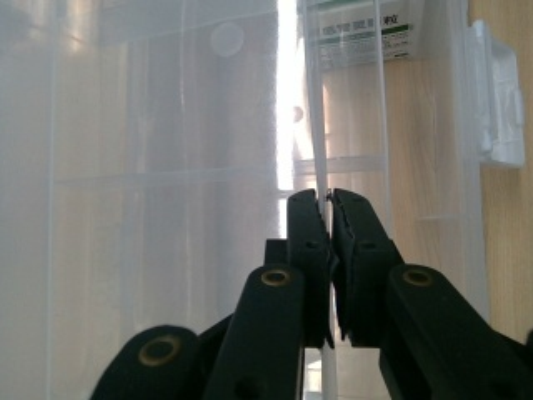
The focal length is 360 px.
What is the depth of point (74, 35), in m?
0.264
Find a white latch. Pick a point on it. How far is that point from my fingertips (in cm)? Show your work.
Where the fingertips would meet: pixel (320, 220), depth: about 11.2 cm
White latch: pixel (488, 60), depth: about 16.4 cm
Ahead = object depth - fingertip depth = 16.4 - 11.2 = 5.2 cm
Right of the fingertips: about 8.2 cm
Down from the fingertips: about -7.0 cm
Total distance = sqrt(ahead^2 + right^2 + down^2) = sqrt(5.2^2 + 8.2^2 + (-7.0)^2) = 12.0 cm
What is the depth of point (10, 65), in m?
0.270
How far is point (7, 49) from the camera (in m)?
0.270
